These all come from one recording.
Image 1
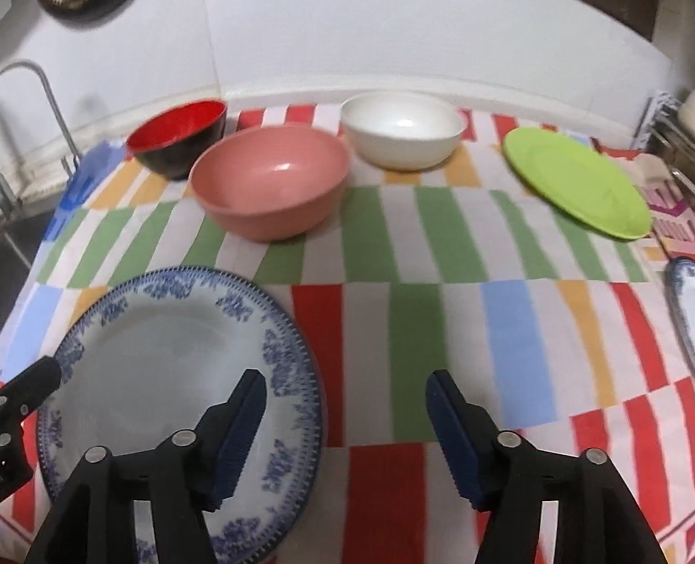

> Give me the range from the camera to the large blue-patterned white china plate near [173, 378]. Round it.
approximately 0.17 m
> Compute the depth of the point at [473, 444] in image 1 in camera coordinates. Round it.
approximately 0.07 m
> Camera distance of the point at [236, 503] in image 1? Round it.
approximately 0.13 m
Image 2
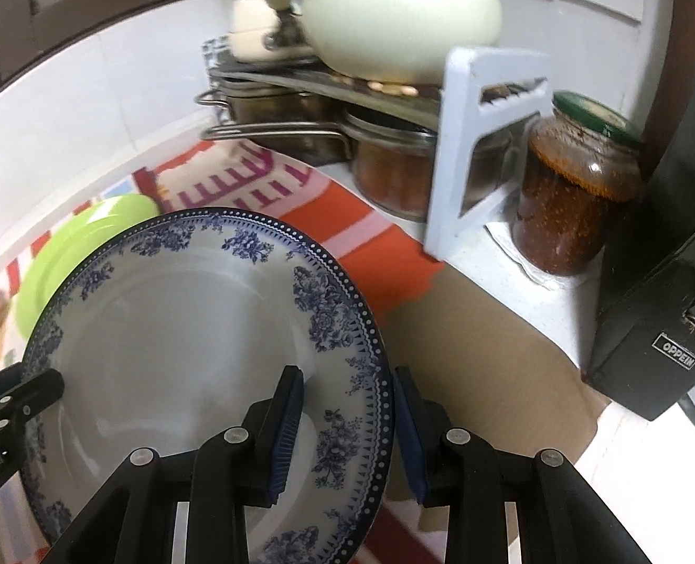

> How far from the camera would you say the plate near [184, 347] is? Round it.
approximately 0.13 m
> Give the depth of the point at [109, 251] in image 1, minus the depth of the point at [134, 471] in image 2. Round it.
0.19 m
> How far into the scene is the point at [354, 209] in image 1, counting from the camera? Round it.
approximately 0.26 m
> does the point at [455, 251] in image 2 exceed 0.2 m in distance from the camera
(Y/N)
Y
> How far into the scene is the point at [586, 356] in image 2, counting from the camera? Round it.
approximately 0.19 m
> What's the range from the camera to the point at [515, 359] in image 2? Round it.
approximately 0.19 m
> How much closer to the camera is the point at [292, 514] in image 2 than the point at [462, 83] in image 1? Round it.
0.27 m
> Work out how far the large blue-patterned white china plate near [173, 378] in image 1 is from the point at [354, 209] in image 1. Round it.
approximately 0.19 m
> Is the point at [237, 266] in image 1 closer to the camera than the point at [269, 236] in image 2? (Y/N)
N
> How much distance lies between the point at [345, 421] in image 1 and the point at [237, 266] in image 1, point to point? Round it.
approximately 0.13 m
